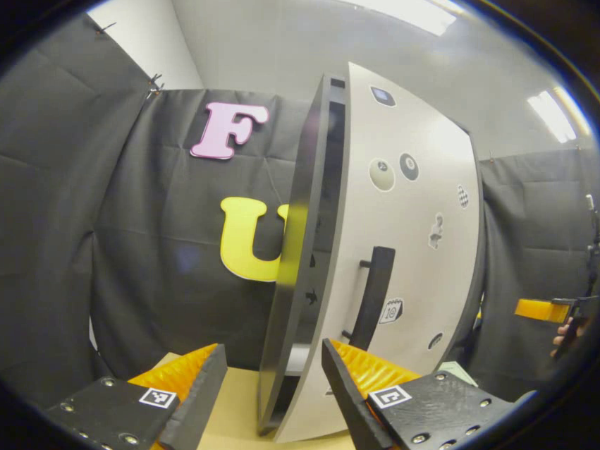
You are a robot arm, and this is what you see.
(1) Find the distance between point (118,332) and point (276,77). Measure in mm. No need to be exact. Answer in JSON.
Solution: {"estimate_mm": 2630}
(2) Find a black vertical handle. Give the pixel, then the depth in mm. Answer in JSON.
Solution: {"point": [373, 296], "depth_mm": 246}
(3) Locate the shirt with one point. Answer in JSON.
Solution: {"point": null}
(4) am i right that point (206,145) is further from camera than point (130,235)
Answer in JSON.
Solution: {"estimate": true}
